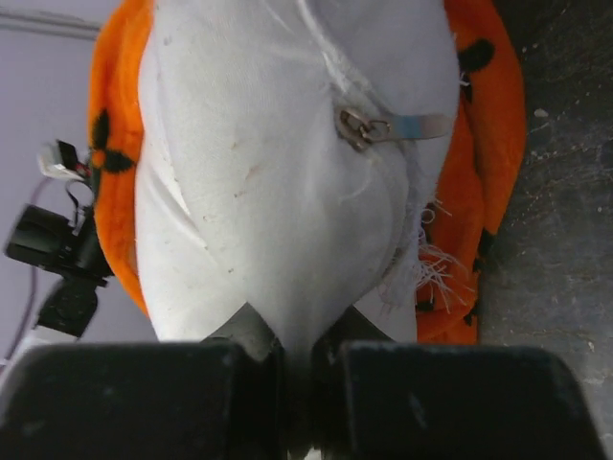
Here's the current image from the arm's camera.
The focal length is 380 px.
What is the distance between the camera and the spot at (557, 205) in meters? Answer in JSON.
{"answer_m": 0.254}

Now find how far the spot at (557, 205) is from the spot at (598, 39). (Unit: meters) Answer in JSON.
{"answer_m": 0.102}

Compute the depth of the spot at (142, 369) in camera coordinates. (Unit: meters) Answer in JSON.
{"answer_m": 0.033}

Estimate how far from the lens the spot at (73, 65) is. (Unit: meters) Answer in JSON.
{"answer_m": 0.766}

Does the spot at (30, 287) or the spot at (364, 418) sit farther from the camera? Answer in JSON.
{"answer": "spot at (30, 287)"}

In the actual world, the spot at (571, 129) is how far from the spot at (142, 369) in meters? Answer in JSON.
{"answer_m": 0.291}

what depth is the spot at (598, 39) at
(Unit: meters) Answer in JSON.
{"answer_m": 0.223}

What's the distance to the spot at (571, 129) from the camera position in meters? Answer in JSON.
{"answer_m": 0.241}

